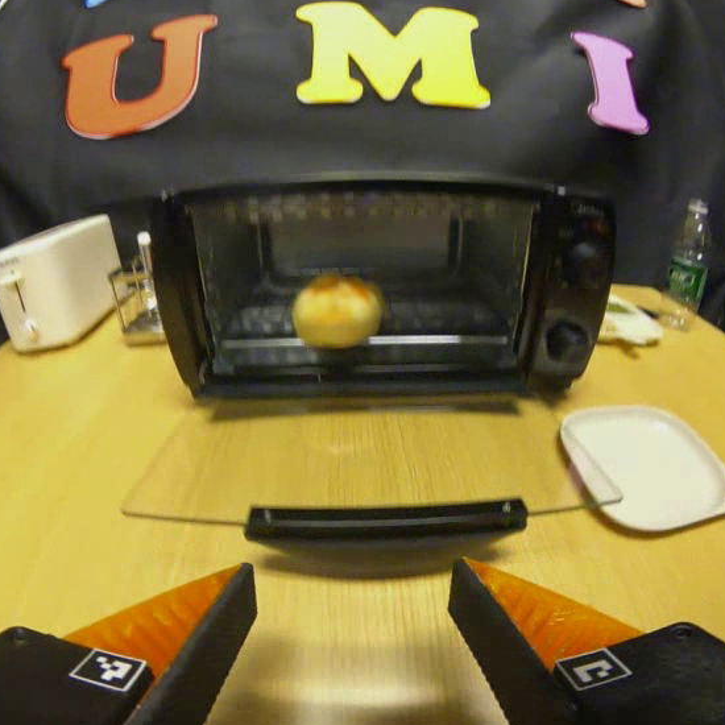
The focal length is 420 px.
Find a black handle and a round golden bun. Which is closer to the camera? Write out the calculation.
Black handle: at (454, 517), depth ≈ 16.9 cm
Round golden bun: at (338, 306), depth ≈ 27.8 cm
Depths: 16.9 < 27.8
Closer to the camera: black handle
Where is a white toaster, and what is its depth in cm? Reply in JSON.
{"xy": [50, 269], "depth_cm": 35.8}
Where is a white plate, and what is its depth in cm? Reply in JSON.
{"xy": [647, 451], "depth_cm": 25.7}
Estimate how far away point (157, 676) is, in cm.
6.7
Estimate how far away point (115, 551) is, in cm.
19.7
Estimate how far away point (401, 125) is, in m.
0.523
